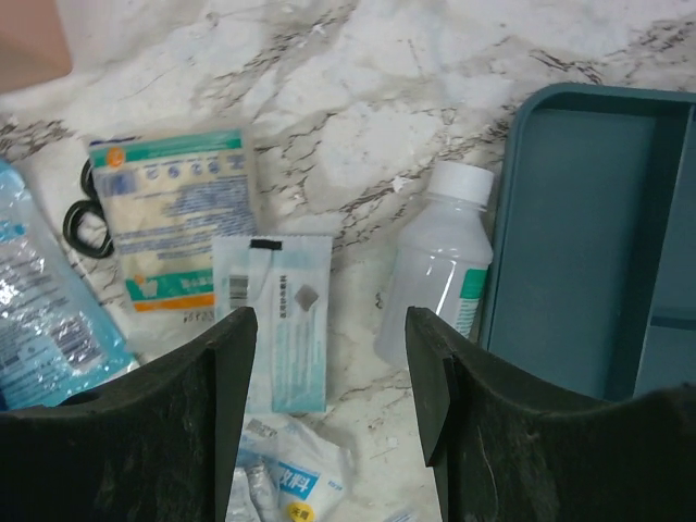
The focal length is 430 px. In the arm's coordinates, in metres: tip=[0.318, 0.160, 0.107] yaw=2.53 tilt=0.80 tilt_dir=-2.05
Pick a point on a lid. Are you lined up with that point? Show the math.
Lid: pixel (455, 179)
Going straight down, the gripper lands at: (356, 282)
Gap right in the image ≈ 0.048 m
Gap up in the image ≈ 0.052 m
Image right, in the arm's axes = (cos(yaw), sin(yaw)) = (cos(2.53), sin(2.53)) = (-0.819, 0.574)
Image up, in the arm's axes = (-sin(yaw), cos(yaw)) = (-0.574, -0.819)
Move = gap right · image right + gap up · image up = 0.048 · (-0.819, 0.574) + 0.052 · (-0.574, -0.819) = (-0.069, -0.015) m
New position = tip + move = (0.318, 0.160) + (-0.069, -0.015) = (0.249, 0.145) m
Length of the move = √((-0.069)² + (-0.015)²) = 0.071 m
Lined up (within 0.02 m)? 0.071 ≥ 0.02, so no
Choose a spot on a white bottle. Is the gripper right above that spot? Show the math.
White bottle: pixel (446, 252)
Going straight down, the gripper lands at: (356, 282)
Gap right in the image ≈ 0.044 m
Gap up in the image ≈ 0.019 m
Image right, in the arm's axes = (cos(yaw), sin(yaw)) = (cos(2.53), sin(2.53)) = (-0.819, 0.574)
Image up, in the arm's axes = (-sin(yaw), cos(yaw)) = (-0.574, -0.819)
Move = gap right · image right + gap up · image up = 0.044 · (-0.819, 0.574) + 0.019 · (-0.574, -0.819) = (-0.047, 0.010) m
New position = tip + move = (0.318, 0.160) + (-0.047, 0.010) = (0.271, 0.170) m
Length of the move = √((-0.047)² + 0.010²) = 0.048 m
Lined up (within 0.02 m)? 0.048 ≥ 0.02, so no
